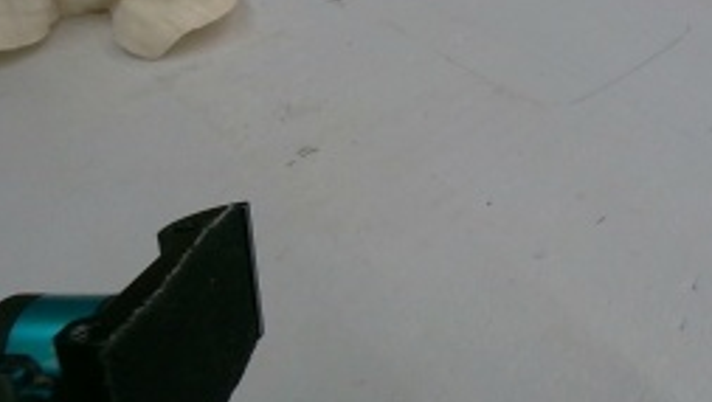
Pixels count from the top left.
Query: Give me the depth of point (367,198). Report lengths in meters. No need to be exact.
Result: 0.25 m
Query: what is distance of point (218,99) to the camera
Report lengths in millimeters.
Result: 305 mm
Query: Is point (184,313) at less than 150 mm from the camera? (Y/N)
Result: Y
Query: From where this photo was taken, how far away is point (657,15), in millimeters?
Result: 345 mm
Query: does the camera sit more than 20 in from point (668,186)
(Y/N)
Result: N
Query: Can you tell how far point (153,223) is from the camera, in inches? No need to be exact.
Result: 10 in
